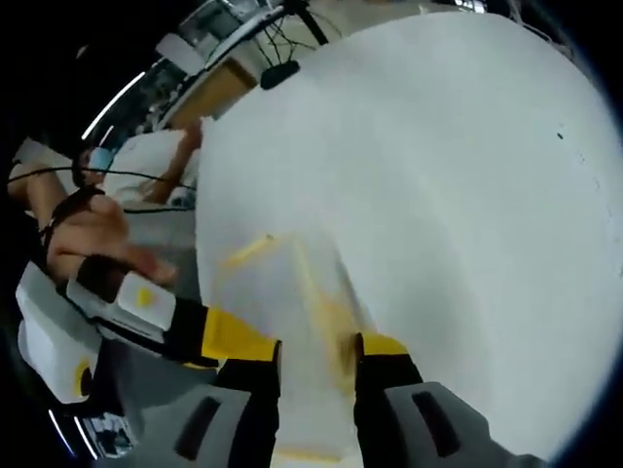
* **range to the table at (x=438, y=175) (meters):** 0.17
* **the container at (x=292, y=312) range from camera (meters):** 0.21
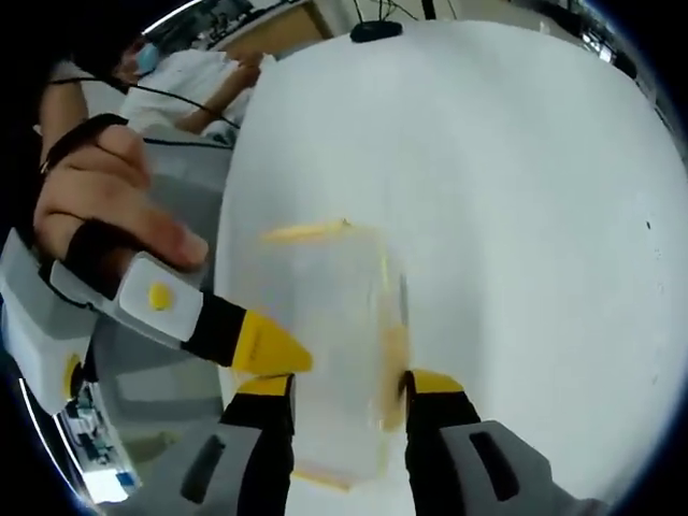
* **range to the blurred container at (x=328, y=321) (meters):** 0.20
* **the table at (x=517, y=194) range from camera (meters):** 0.16
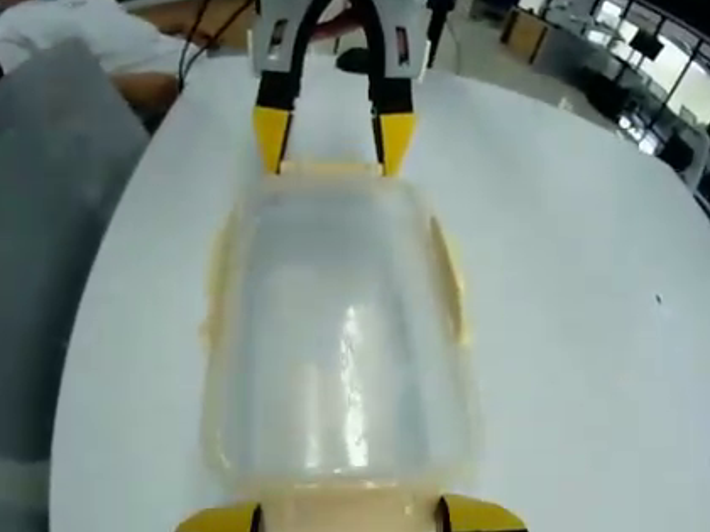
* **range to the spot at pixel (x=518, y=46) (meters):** 3.80
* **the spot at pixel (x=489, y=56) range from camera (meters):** 3.48
